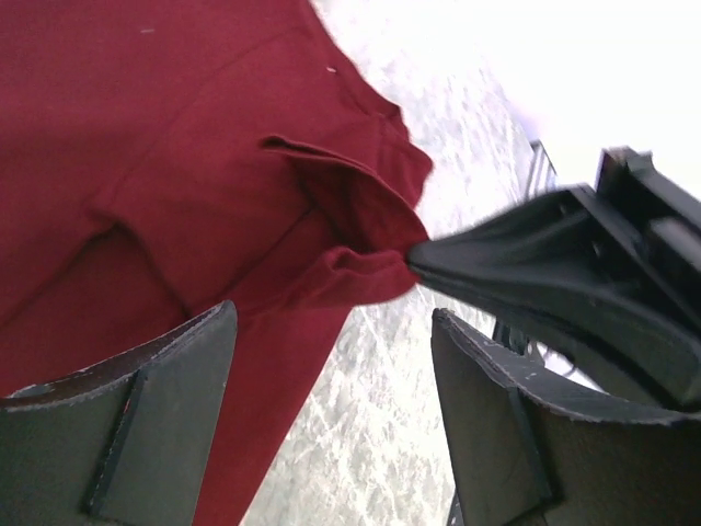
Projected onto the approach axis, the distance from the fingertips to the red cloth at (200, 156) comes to 12.0 centimeters.
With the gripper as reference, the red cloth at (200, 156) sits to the left.
